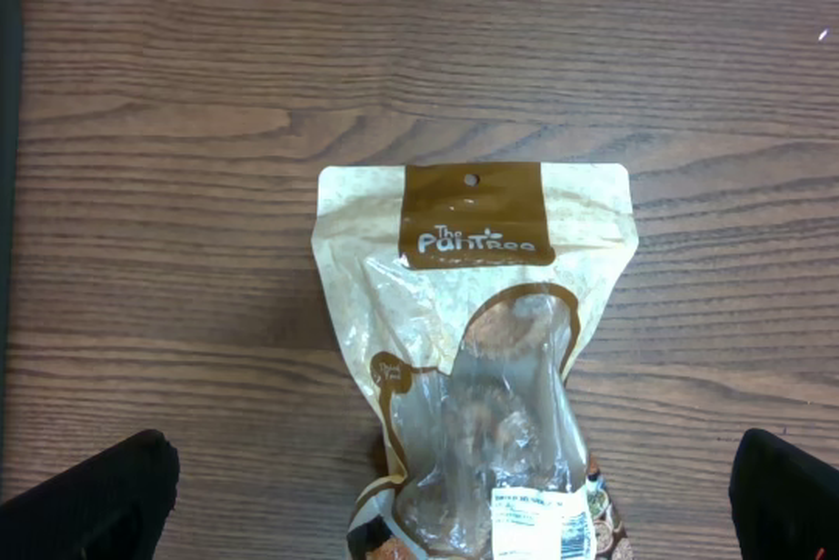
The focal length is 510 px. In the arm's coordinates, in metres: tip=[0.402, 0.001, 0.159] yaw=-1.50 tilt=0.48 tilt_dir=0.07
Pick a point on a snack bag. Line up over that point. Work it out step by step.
Snack bag: pixel (474, 254)
Going straight down, the gripper lands at: (439, 361)
Gap right in the image ≈ 0.016 m
Gap up in the image ≈ 0.049 m
Image right, in the arm's axes = (cos(yaw), sin(yaw)) = (cos(-1.50), sin(-1.50)) = (0.071, -0.997)
Image up, in the arm's axes = (-sin(yaw), cos(yaw)) = (0.997, 0.071)
Move = gap right · image right + gap up · image up = 0.016 · (0.071, -0.997) + 0.049 · (0.997, 0.071) = (0.050, -0.012) m
Target = tip + move = (0.402, 0.001) + (0.050, -0.012) = (0.452, -0.011) m
Distance to move = √(0.050² + (-0.012)²) = 0.051 m
Lined up before the move (within 0.02 m)? 0.051 ≥ 0.02, so no
